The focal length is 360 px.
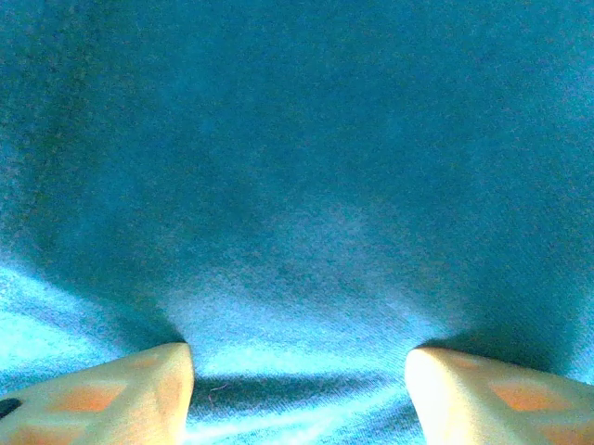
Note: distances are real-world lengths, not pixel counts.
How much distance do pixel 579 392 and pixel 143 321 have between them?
92mm

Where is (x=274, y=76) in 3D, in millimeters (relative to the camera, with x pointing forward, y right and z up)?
(62, -4, 26)

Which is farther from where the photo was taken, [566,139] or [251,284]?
[251,284]

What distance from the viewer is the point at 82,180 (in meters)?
0.076

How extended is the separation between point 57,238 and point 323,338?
0.213 feet

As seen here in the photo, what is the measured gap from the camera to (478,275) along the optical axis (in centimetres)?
7.5

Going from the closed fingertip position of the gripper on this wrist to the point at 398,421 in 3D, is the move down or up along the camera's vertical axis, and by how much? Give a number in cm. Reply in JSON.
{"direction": "down", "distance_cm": 1.9}

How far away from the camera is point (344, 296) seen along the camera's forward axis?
0.081m

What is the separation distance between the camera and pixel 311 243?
7.6cm

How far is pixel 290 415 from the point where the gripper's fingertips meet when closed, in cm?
1.7

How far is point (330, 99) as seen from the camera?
0.063 meters

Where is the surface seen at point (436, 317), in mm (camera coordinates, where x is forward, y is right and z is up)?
(81, 31, -20)

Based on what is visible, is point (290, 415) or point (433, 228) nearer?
point (433, 228)

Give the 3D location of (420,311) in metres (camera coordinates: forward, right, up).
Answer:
(0.081, 0.027, -0.019)

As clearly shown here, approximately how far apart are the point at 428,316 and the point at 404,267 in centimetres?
1.4

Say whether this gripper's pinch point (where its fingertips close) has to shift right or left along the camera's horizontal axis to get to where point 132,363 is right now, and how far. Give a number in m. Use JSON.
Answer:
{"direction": "left", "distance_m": 0.037}

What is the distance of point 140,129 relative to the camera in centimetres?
7.0

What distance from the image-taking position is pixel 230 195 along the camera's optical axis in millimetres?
73

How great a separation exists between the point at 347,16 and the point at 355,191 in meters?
0.030

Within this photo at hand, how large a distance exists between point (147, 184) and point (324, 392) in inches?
2.62

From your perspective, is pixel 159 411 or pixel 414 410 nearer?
pixel 159 411

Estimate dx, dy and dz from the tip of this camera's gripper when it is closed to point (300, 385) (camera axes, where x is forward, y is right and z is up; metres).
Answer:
(0.001, -0.001, -0.007)

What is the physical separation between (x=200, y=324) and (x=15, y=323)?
4.6 cm

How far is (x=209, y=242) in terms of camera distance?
3.07 inches

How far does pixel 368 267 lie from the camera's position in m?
0.077
